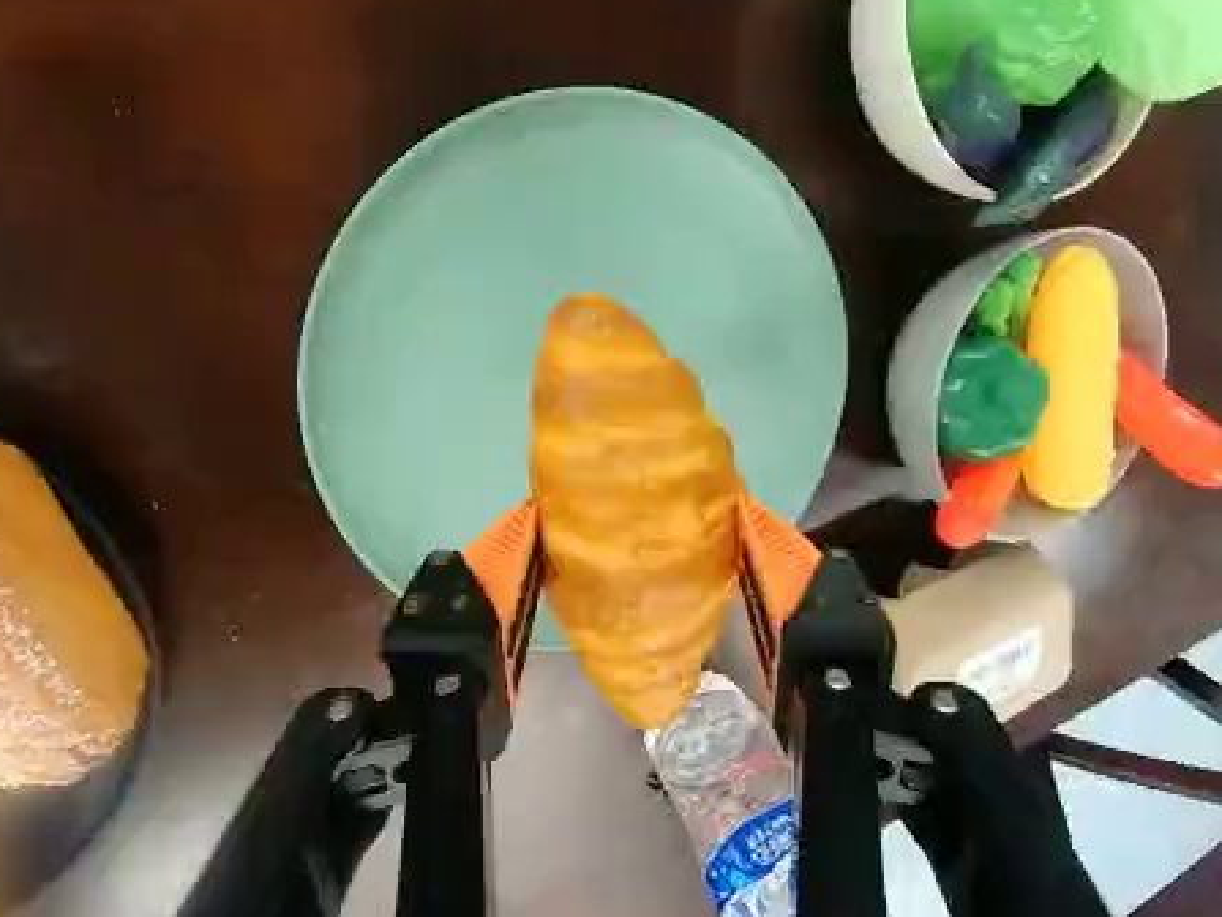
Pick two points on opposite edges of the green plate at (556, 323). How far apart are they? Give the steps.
True size ≈ 24.0 cm
Opposite edges: (299, 373), (832, 271)
Size in the image = sqrt((832 - 299)^2 + (373 - 271)^2) = 543 px
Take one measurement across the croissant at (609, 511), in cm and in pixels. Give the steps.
True size ≈ 5.4 cm
Opposite edges: (538, 511), (735, 511)
Size in the image = 735 - 538 = 197 px
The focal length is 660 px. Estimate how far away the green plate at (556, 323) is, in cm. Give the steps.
Depth = focal length * true size / size in the image = 660 * 24.0 / 543 = 29.2 cm
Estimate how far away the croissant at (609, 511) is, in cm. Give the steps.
Depth = focal length * true size / size in the image = 660 * 5.4 / 197 = 18.1 cm
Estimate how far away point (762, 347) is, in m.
0.33
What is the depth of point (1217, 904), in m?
0.51
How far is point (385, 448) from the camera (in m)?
0.27
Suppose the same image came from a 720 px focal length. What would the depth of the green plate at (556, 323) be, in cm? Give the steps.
Depth = focal length * true size / size in the image = 720 * 24.0 / 543 = 31.8 cm
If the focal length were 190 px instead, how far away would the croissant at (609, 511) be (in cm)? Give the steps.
Depth = focal length * true size / size in the image = 190 * 5.4 / 197 = 5.2 cm
